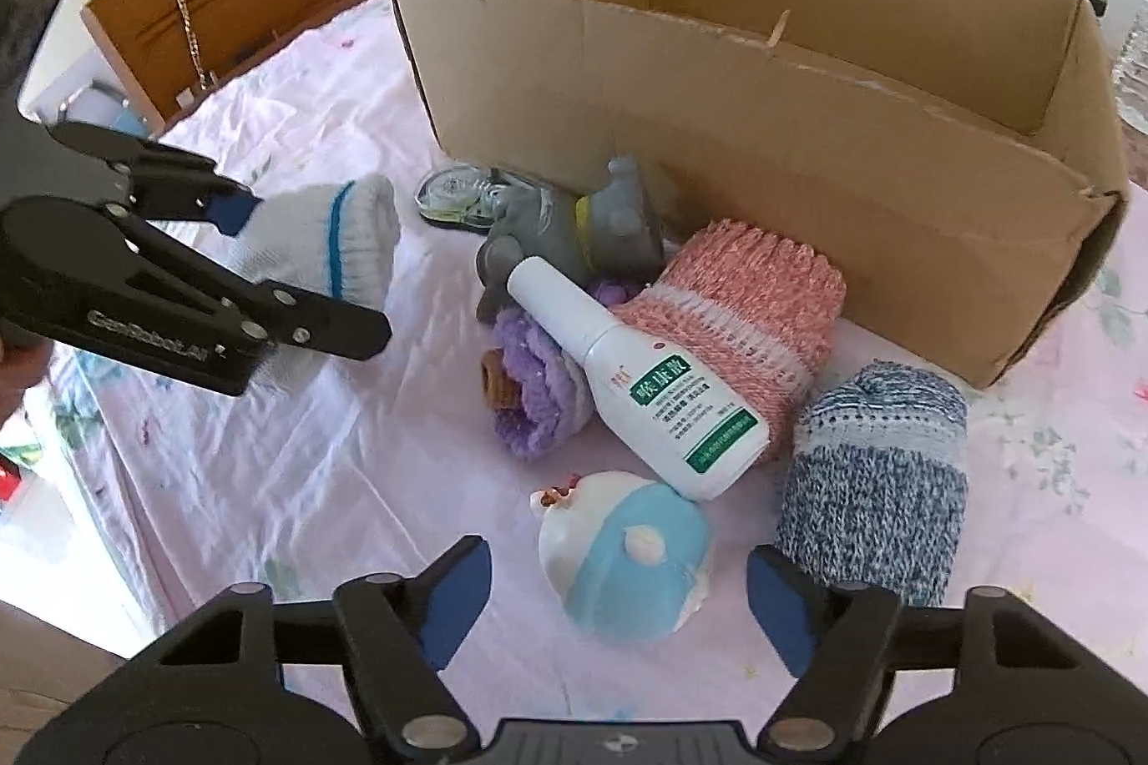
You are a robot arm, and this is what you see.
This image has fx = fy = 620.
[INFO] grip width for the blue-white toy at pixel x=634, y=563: 4.3 cm
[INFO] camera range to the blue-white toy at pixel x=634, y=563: 14.6 cm
